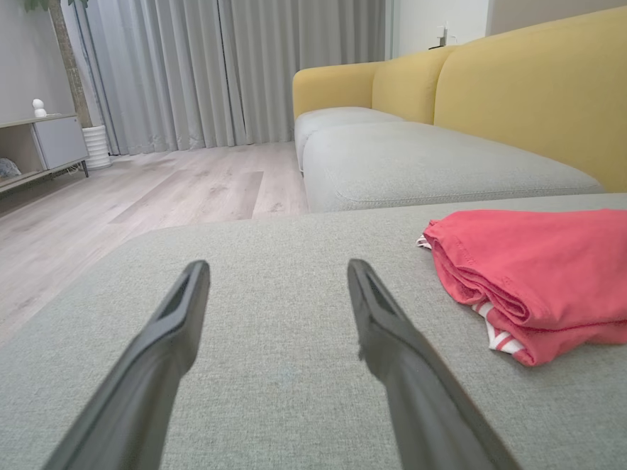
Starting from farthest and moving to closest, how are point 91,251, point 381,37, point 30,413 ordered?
point 381,37 → point 91,251 → point 30,413

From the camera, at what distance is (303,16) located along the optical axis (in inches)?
132.42

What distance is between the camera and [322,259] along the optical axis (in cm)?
35.4

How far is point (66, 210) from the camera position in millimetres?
1828

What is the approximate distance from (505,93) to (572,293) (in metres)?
1.083

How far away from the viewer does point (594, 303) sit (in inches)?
9.24

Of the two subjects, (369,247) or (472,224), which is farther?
(369,247)

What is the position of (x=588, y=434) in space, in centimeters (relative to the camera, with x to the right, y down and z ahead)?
(14.5, 10.5, 18.6)

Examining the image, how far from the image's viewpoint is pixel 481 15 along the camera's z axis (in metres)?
1.786

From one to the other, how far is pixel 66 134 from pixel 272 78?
200.0 centimetres

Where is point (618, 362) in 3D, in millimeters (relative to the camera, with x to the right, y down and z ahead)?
(188, 79, 223)

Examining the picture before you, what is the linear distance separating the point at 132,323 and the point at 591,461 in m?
0.312

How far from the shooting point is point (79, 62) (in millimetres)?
3161

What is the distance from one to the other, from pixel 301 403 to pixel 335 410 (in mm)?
20

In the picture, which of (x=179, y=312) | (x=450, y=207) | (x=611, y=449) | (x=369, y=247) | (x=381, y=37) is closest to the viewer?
(x=179, y=312)

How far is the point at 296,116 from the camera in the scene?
290.6cm

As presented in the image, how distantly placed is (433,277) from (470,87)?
1.264 metres

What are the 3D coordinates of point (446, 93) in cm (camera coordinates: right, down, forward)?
(55.9, -59.8, 153.6)

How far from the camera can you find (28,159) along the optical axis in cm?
210.5

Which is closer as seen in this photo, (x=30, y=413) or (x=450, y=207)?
(x=30, y=413)

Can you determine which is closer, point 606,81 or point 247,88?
point 606,81

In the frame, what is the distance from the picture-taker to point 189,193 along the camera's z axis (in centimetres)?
202.6

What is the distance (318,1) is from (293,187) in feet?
7.714
